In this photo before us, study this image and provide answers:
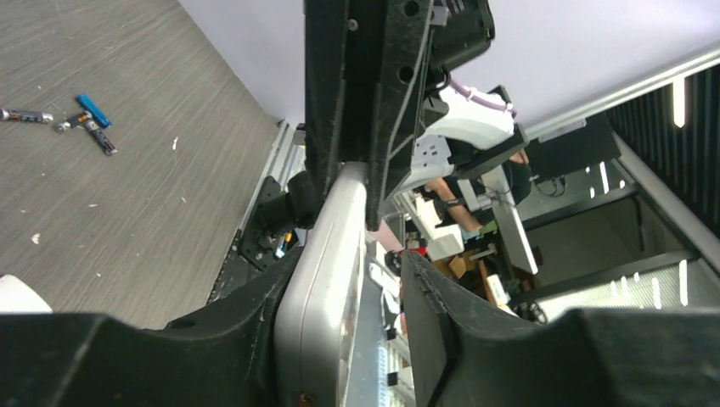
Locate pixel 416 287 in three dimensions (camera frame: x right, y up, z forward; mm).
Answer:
(15, -22, 96)

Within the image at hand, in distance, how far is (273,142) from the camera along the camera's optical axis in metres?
0.788

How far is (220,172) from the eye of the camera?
0.599 meters

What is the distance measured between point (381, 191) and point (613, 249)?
518.6 cm

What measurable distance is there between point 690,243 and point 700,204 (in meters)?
0.392

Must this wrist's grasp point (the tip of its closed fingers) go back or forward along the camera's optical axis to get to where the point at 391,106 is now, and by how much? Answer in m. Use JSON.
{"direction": "forward", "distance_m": 0.031}

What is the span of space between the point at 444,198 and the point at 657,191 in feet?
12.624

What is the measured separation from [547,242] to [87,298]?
516.2cm

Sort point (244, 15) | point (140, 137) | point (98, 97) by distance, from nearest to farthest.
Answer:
point (98, 97) → point (140, 137) → point (244, 15)

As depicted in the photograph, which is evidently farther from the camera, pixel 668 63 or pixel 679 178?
pixel 679 178

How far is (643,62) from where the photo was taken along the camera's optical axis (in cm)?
75.3

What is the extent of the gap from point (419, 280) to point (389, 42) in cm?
12.8

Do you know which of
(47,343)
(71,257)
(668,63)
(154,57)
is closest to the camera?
(47,343)

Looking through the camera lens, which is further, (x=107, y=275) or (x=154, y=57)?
(x=154, y=57)

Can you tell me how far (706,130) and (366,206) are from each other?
408.8 cm

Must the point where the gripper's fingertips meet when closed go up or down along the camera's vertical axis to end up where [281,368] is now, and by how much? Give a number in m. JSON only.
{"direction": "down", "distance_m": 0.020}

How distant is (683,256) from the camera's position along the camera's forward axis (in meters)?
3.589

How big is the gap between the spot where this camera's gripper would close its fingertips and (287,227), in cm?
48.9

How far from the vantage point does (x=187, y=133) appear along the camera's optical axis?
0.563m

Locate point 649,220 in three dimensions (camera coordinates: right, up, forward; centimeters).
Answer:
(343.5, -18.6, 430.6)

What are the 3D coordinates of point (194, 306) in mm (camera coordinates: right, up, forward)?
(-209, -129, 459)

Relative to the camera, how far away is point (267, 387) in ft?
0.250

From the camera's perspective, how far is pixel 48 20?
1.400 ft

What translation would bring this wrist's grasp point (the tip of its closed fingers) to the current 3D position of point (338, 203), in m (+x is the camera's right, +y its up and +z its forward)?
(-0.005, 0.019, -0.007)

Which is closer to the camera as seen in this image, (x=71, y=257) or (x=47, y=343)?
(x=47, y=343)

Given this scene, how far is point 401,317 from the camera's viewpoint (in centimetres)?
99.2

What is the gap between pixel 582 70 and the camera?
76.7cm
